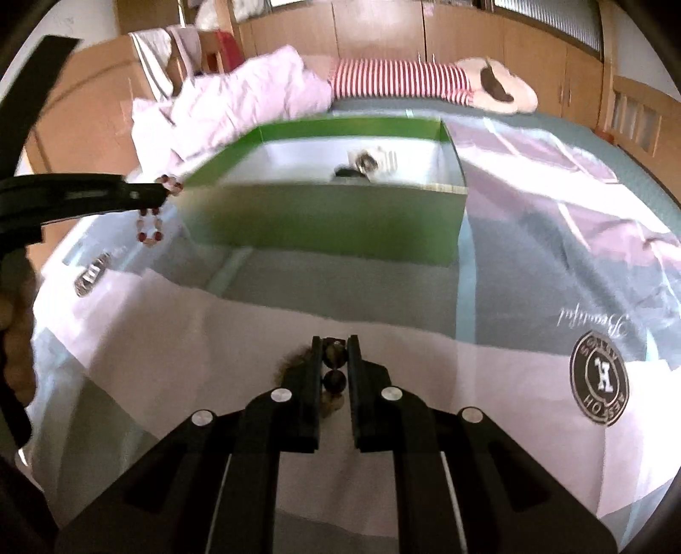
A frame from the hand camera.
Of the surface at (306, 402) and the surface at (334, 107), the more remote from the camera is the surface at (334, 107).
Of the surface at (346, 431) and the surface at (466, 349), the more remote from the camera is the surface at (466, 349).
Of the surface at (559, 321) and the surface at (528, 109), the more remote from the camera is the surface at (528, 109).
Along the camera's viewing axis, the surface at (502, 129) is forty-six centimetres out.
The direct distance between the surface at (346, 431) and the surface at (306, 402) works out to seven centimetres.
